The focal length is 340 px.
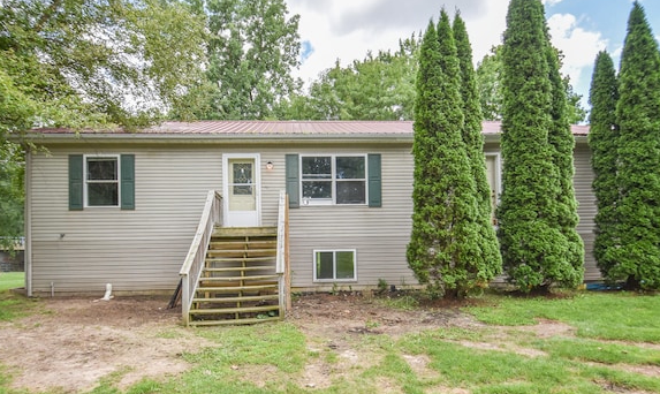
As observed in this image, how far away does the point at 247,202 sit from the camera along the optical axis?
25.1 ft

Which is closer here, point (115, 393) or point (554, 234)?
point (115, 393)

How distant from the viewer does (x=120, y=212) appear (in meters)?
7.27

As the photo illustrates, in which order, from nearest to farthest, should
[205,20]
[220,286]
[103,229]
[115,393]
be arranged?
[115,393] < [220,286] < [103,229] < [205,20]

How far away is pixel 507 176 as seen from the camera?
6.99 metres

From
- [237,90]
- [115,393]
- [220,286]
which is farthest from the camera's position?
[237,90]

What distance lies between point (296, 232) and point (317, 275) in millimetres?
1086

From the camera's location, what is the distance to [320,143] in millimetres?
7587

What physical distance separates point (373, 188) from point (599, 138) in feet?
16.6

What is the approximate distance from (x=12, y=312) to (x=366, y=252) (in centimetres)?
671

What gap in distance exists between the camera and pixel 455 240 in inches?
236

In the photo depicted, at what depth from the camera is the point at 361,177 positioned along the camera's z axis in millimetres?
7755

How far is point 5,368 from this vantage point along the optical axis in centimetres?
350

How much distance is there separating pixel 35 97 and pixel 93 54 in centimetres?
165

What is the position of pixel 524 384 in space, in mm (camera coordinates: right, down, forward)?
(1747, 1685, 3097)

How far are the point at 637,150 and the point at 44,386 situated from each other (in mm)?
10110

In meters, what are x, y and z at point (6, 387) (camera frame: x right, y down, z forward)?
(-2.99, 1.76, 3.05)

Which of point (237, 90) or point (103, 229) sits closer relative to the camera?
point (103, 229)

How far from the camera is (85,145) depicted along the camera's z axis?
7.14 m

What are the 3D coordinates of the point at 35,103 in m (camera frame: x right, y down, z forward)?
(-4.59, -1.46, 5.13)

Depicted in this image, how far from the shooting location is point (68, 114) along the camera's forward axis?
18.0 feet

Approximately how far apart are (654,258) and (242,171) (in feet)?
27.9

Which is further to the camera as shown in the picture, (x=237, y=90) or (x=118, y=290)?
(x=237, y=90)
